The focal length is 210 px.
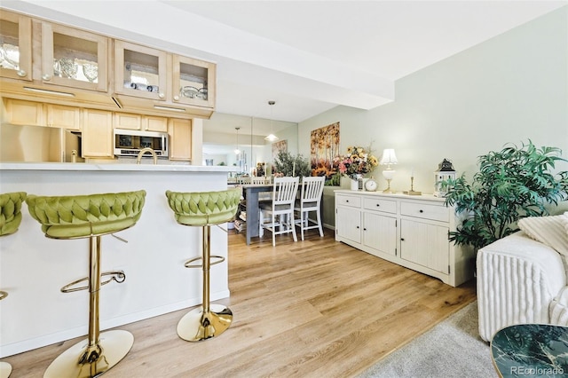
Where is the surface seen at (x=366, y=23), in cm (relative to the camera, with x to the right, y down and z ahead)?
(79, -157, 196)

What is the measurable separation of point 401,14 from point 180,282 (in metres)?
2.98

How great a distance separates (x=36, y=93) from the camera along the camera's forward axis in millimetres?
1785

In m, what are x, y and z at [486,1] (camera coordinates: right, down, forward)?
(1.67, -1.55, 1.70)

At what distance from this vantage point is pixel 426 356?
1.19 m

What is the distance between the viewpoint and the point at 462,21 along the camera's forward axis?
191cm

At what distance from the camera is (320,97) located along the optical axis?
294 centimetres

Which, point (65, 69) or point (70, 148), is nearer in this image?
point (65, 69)

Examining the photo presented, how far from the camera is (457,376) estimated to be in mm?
1062

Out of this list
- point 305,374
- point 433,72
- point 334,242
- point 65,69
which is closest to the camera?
point 305,374

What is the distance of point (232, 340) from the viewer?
1326 mm

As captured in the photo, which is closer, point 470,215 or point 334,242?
point 470,215

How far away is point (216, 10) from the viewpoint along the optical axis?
1.82 m

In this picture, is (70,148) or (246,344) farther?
(70,148)

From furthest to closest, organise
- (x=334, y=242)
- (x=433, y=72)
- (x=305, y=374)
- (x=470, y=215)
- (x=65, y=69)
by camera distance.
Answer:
(x=334, y=242) → (x=433, y=72) → (x=470, y=215) → (x=65, y=69) → (x=305, y=374)

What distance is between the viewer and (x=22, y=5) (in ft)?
4.77

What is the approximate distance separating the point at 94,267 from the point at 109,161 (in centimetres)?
269

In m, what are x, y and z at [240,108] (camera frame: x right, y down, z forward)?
(-0.96, -1.75, 4.51)

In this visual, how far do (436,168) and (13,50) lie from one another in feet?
13.5

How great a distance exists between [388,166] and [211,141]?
448 centimetres

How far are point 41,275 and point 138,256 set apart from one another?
0.49m

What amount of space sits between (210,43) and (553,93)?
305 centimetres

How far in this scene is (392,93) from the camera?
3.02 metres
